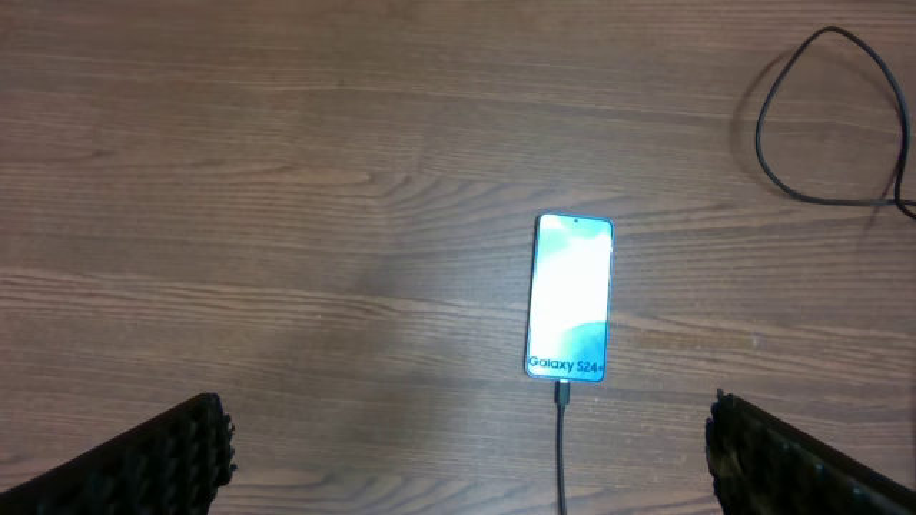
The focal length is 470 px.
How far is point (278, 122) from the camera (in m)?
0.466
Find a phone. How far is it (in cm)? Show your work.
Position in the image: (574, 238)
Endpoints: (565, 377), (576, 216)
Apparent size = √((576 − 565)² + (377 − 216)²) = 161 px
Actual size ≈ 15.5 cm
Depth = focal length × actual size / apparent size = 470 × 15.5 / 161 = 45.2 cm
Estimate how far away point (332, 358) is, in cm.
43.3
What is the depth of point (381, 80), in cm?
47.8
